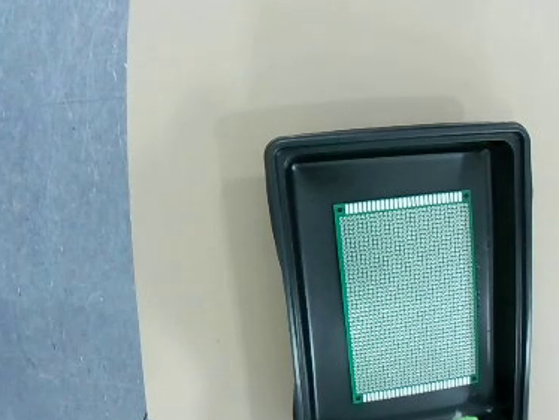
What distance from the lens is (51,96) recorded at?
1125mm

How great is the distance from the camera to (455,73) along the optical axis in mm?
292

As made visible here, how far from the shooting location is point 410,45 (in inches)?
11.40

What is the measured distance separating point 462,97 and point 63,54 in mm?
1054

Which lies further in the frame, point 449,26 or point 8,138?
point 8,138

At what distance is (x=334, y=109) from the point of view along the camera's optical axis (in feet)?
0.955

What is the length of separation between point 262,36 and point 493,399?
25.8cm

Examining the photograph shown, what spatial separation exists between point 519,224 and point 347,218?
94 millimetres

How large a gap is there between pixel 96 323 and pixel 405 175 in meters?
1.053

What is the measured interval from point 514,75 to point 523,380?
7.06 inches

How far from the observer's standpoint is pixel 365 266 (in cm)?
29.6

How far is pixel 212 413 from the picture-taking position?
30.3 centimetres

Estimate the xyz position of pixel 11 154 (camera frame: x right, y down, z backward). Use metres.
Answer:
(-0.616, -0.139, -1.133)

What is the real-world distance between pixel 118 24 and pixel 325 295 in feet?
3.331

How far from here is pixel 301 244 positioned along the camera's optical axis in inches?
11.53

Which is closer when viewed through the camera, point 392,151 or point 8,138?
point 392,151

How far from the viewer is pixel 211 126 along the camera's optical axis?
11.38 inches

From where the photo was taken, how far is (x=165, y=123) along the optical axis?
0.288 metres

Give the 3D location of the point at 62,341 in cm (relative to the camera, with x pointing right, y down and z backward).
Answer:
(-52.0, 30.1, -118.0)

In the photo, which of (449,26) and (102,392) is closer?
(449,26)

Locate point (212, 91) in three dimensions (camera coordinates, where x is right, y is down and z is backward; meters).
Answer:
(-0.036, -0.065, -0.288)
